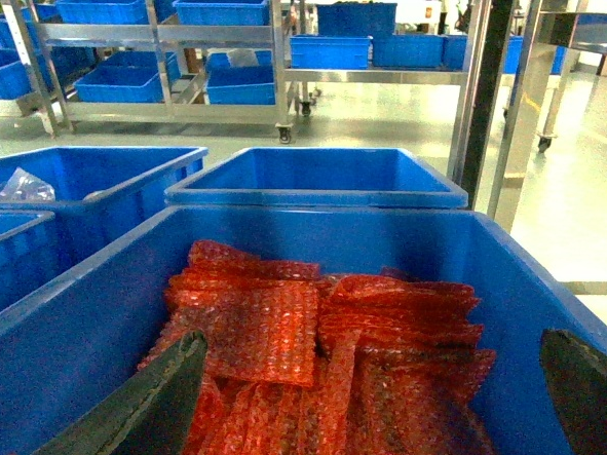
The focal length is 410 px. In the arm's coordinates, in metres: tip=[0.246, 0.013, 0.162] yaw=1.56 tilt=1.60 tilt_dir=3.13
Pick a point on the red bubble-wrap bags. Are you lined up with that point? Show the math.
Red bubble-wrap bags: at (336, 371)
Going straight down, the gripper lands: below the picture
Offset right in the picture ≈ -0.007 m
Offset up in the picture ≈ 0.153 m
Picture right, in the arm's axes = (cos(yaw), sin(yaw)) = (cos(1.56), sin(1.56)) = (0.011, 1.000)
Picture up, in the arm's axes = (-sin(yaw), cos(yaw)) = (-1.000, 0.011)
Move = offset right × picture right + offset up × picture up = -0.007 × (0.011, 1.000) + 0.153 × (-1.000, 0.011) = (-0.153, -0.005) m
Target = tip + move = (0.246, 0.013) + (-0.153, -0.005) = (0.093, 0.008) m
Length of the move = √((-0.153)² + (-0.005)²) = 0.153 m
Lined up (within 0.02 m)? 0.153 ≥ 0.02, so no
